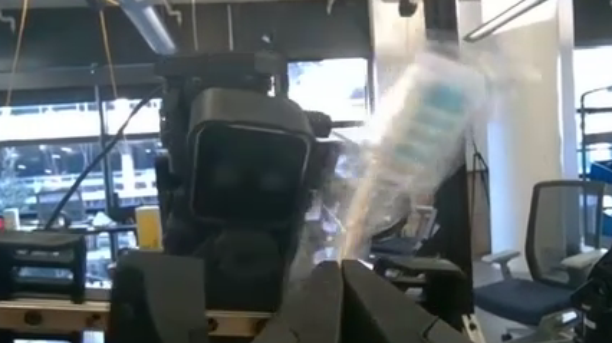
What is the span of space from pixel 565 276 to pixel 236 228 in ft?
10.13

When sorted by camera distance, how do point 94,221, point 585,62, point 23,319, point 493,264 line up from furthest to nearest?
point 585,62 > point 94,221 > point 493,264 > point 23,319

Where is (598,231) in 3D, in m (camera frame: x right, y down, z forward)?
(1.808, 0.374, 2.849)

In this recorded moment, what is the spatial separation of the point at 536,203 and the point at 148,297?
3.05 metres

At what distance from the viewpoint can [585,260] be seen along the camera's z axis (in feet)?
7.71

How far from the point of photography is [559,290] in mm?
2609

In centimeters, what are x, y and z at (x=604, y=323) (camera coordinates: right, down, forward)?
(45.8, 23.4, 69.8)

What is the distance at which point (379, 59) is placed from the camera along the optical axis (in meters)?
4.72

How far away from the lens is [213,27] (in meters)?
4.67

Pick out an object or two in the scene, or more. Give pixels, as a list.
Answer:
- clear-wrapped packet (417,138)

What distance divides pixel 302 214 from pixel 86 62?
4.73 metres

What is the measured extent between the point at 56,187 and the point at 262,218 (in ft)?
15.32

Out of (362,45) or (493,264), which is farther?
(362,45)

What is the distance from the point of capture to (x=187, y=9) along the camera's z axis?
4.66m

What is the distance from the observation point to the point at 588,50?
4768mm

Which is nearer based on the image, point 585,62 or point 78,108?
point 78,108

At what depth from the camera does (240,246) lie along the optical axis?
0.19 meters

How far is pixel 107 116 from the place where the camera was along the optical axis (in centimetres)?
433.2
